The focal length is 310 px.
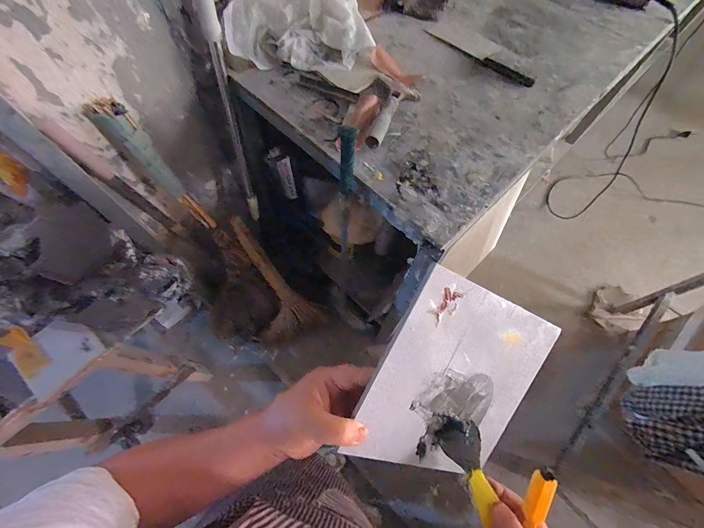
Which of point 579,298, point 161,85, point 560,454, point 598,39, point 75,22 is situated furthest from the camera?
point 579,298

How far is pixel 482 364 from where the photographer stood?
324 millimetres

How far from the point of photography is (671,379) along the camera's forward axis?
70.8cm

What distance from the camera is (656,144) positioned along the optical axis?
1.51 metres

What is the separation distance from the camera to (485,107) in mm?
599

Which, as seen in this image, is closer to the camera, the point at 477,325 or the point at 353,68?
the point at 477,325

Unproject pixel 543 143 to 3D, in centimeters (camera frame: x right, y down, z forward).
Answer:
(35.4, -22.2, 56.9)

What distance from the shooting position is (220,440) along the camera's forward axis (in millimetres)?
317

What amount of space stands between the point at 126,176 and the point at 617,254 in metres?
1.74

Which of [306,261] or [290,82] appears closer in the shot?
[290,82]

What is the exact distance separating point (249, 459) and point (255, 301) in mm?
801

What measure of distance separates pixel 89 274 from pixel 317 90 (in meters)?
0.59

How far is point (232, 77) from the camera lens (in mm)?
634

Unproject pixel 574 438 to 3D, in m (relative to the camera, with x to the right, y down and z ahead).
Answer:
(0.618, 0.486, 0.854)

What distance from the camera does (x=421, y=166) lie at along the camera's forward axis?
539 mm

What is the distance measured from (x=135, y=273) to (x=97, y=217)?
0.610 ft

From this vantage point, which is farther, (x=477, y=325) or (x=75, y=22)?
(x=75, y=22)

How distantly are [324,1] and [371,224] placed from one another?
0.48 m

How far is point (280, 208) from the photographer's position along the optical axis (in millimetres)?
926

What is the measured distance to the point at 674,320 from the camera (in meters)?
0.97

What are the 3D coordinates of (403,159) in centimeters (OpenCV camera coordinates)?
(9.1, -18.4, 54.2)

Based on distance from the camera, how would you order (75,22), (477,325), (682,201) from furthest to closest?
(682,201) > (75,22) > (477,325)

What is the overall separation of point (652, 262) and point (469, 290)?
1490 mm
